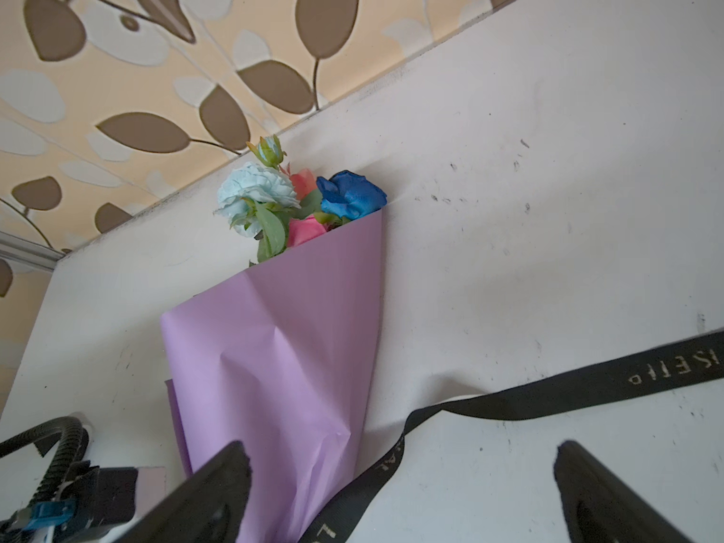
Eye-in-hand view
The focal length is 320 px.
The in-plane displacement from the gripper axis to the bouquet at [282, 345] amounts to 8.4 cm to the left and 5.6 cm down.
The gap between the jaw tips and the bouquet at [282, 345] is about 15.9 cm.
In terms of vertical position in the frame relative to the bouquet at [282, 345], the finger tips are further down.
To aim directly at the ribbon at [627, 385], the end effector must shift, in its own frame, down.
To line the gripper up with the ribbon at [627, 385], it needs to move 15.1 cm to the right.
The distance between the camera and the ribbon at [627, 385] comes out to 21.2 cm.
